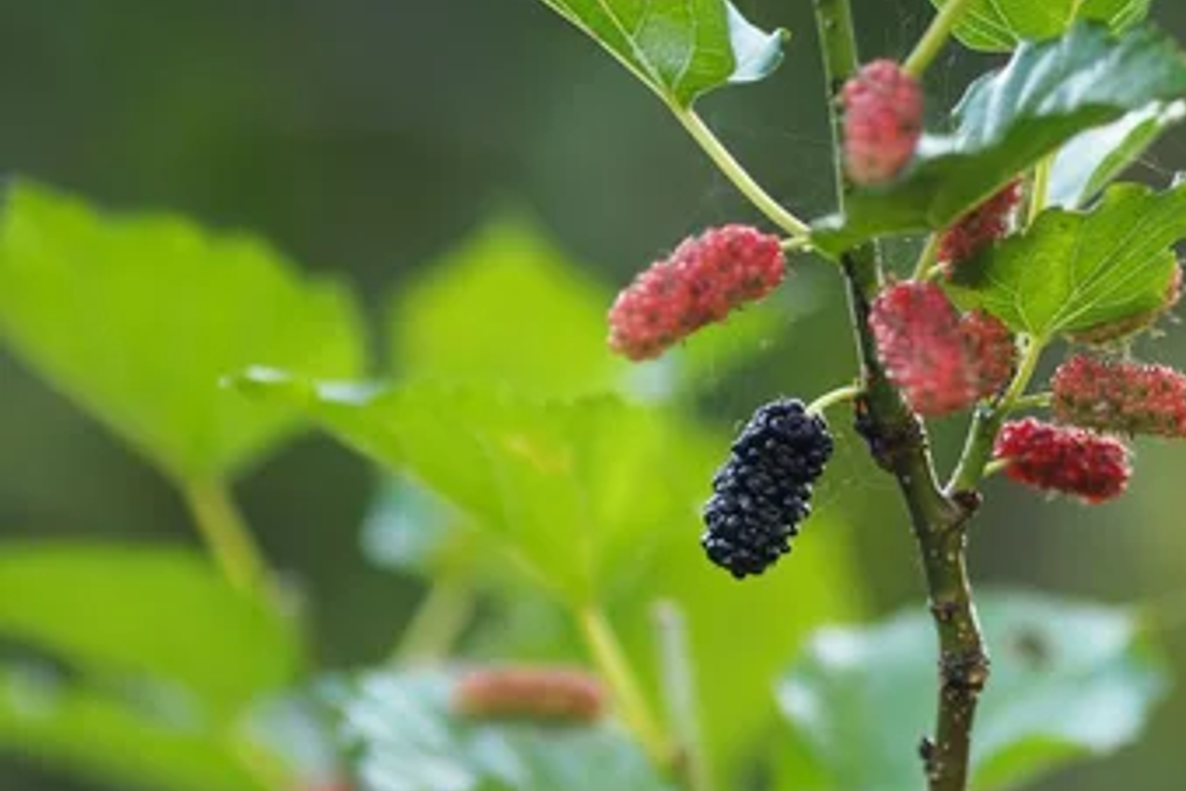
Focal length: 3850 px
The unripe red mulberry @ 694,288 appears at a camera distance of 18.4 inches.
The width across the unripe red mulberry @ 694,288 works out to 0.4 inches.
The object referred to as the dark purple berry @ 764,488 is roughly 0.9 inches long.
Measured from the camera, the dark purple berry @ 764,488 is 19.0 inches away.
The dark purple berry @ 764,488 measures 0.5 inches across.
The maximum extent of the unripe red mulberry @ 694,288 is roughly 0.9 inches.
